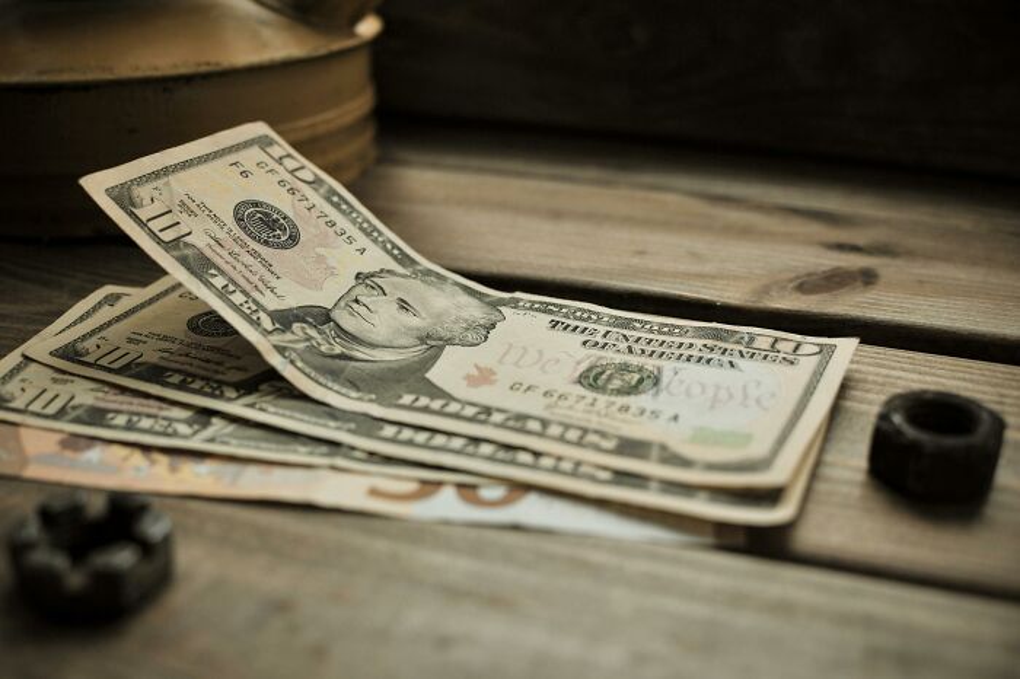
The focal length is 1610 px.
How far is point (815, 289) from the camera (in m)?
0.418
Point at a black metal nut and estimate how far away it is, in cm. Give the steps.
Location: (91, 555)
Endpoints: (13, 564), (172, 547)
Span in the image = √((172 - 13)² + (564 - 547)²) = 160 px
Actual span ≈ 2.8 cm
Distance = focal length · actual span / span in the image = 1610 · 2.8 / 160 = 28.2 cm
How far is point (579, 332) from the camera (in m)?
0.380
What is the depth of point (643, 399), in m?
0.346
